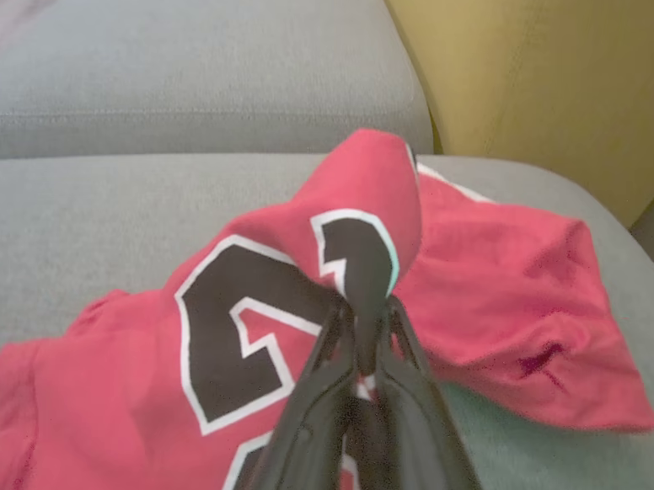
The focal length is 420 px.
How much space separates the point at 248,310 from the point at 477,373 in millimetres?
116

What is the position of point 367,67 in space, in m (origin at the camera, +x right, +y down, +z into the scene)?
(0.052, -0.223, 0.537)

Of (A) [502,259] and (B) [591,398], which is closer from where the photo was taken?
(B) [591,398]

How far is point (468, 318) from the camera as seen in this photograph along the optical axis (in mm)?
179

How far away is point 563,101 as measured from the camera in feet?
1.408

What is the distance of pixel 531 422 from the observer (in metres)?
0.196

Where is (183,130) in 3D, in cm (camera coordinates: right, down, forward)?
(-15.6, -12.5, 47.8)

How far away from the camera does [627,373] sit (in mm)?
175

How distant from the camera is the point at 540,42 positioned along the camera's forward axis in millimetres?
399

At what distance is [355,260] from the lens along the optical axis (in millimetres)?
91

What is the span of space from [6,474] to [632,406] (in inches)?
10.28

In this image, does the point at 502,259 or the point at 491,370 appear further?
the point at 502,259

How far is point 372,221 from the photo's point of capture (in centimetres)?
9.4

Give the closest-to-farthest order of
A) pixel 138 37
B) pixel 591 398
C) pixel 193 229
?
pixel 591 398 < pixel 193 229 < pixel 138 37

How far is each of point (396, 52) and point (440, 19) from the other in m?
0.070

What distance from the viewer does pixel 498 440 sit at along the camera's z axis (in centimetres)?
18.8

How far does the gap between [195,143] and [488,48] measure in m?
0.336

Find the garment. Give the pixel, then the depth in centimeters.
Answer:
(99,411), 16.1 centimeters
